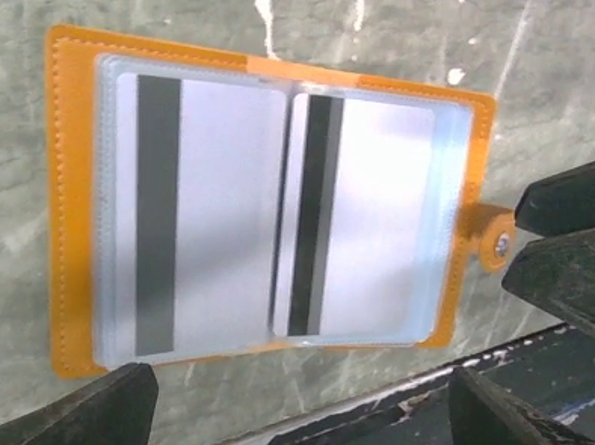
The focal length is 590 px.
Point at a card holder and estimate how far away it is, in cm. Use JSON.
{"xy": [249, 202], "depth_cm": 19.5}
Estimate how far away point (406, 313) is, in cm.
24.9
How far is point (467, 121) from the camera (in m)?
0.229
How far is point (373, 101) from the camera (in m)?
0.205
